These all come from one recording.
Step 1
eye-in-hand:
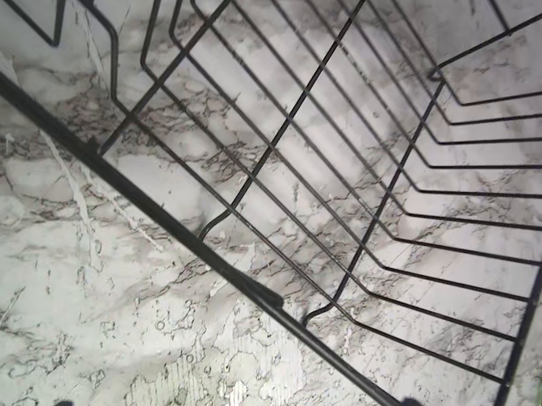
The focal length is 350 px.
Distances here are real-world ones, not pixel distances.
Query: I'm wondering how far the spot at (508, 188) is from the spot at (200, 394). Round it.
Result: 17 in
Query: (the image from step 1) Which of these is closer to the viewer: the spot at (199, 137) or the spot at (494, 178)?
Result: The spot at (199, 137)
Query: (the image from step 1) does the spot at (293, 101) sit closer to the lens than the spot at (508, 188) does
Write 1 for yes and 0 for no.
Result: 1
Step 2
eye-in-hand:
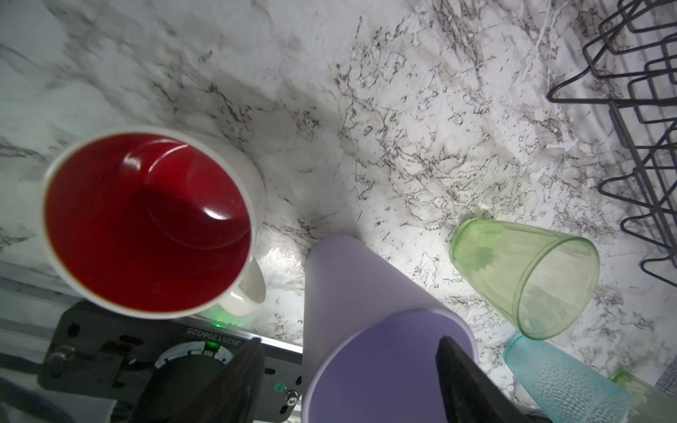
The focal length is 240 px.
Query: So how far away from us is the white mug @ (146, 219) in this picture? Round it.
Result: 6 in
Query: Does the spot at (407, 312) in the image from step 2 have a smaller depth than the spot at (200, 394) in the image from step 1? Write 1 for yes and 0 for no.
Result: 1
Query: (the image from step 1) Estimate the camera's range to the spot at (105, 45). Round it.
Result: 8 in
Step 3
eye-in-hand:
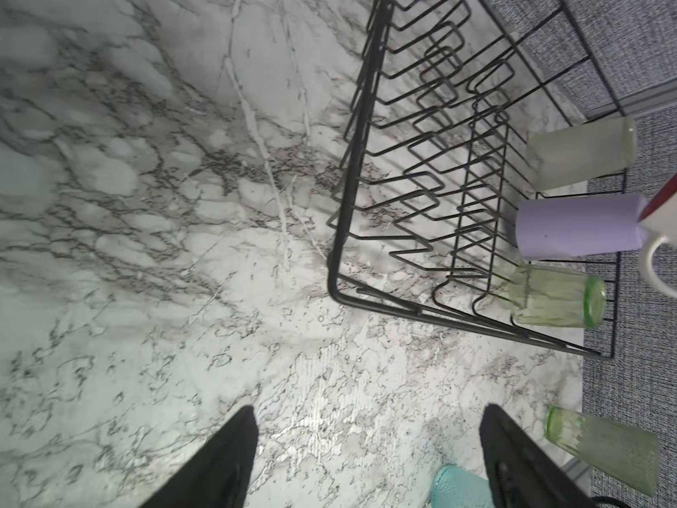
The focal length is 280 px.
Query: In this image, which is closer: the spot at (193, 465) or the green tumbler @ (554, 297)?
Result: The spot at (193, 465)
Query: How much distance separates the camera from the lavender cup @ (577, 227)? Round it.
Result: 13 in
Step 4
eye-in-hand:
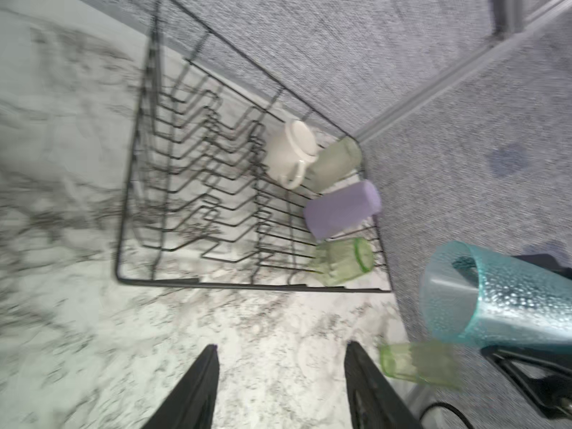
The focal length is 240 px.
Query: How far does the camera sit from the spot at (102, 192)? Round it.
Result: 11 in
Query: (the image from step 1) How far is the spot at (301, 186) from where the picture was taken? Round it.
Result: 11 in
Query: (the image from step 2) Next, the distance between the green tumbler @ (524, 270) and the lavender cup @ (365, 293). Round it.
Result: 5 in
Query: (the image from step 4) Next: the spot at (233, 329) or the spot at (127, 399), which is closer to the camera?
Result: The spot at (127, 399)
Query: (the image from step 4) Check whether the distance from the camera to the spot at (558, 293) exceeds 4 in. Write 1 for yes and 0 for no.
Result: 1
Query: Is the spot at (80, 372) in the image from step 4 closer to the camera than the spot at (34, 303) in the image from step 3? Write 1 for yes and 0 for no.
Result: 0
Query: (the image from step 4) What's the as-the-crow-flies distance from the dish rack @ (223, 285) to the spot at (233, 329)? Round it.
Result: 6 in
